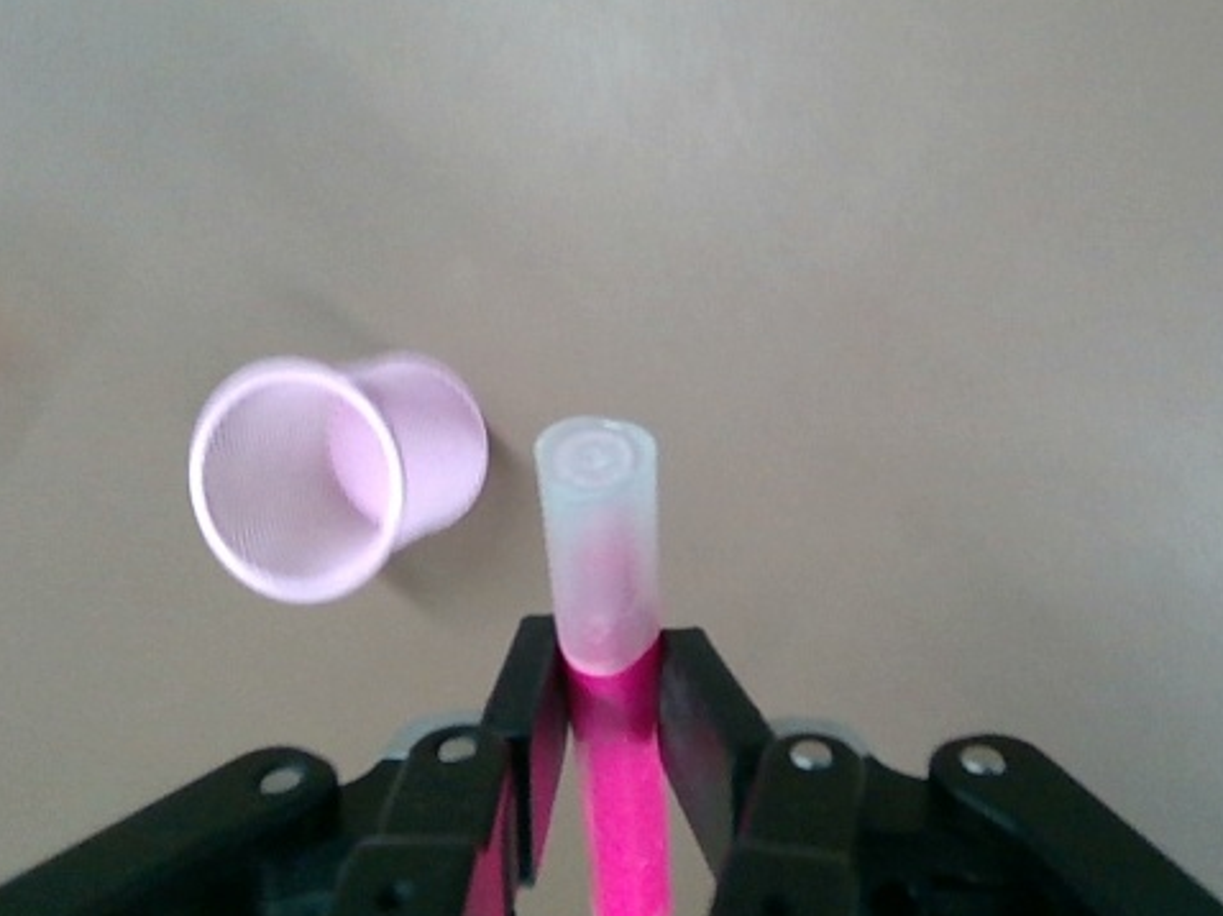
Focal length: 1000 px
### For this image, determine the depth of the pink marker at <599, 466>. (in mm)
The depth is 123 millimeters.

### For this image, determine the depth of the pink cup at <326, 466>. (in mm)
The depth is 468 millimeters.

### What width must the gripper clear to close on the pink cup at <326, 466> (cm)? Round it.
Probably around 9 centimeters.

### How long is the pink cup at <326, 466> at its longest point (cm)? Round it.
My estimate is 12 centimeters.

